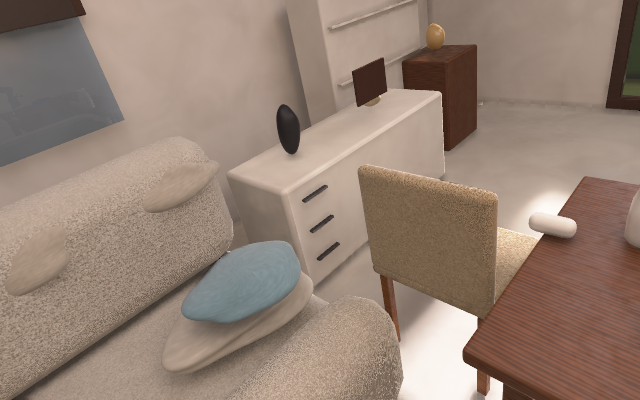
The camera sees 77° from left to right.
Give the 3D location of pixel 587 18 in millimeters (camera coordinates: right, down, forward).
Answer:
(2349, -1594, 3516)

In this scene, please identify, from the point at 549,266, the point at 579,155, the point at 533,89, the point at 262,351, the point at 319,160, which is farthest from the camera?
the point at 533,89

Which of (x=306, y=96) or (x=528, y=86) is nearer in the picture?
(x=306, y=96)

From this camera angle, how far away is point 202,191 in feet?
6.32

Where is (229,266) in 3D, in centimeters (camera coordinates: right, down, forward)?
(-34.6, 25.4, 153.1)

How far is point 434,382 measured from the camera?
174.4 cm

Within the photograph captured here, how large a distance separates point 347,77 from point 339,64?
0.13 meters

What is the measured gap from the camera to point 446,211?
1.27 meters

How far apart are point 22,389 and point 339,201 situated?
168.8cm

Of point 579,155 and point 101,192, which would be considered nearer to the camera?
point 101,192

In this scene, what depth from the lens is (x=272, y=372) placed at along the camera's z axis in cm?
129.8

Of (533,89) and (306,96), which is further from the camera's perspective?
(533,89)

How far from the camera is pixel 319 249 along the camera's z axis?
7.663 ft

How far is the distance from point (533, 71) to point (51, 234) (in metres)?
4.28

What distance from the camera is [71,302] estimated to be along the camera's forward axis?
63.44 inches

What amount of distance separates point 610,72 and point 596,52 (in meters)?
0.22

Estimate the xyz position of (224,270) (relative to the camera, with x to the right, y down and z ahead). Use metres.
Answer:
(-0.362, 0.267, 1.519)

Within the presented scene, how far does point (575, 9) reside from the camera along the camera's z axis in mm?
3544

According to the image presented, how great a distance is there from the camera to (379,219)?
1.52 m

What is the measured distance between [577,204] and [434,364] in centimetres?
93.8

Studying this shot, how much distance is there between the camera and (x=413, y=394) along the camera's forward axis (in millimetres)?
1715

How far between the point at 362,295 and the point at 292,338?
36.17 inches

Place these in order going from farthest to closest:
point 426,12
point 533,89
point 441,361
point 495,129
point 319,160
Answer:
point 426,12 → point 533,89 → point 495,129 → point 319,160 → point 441,361
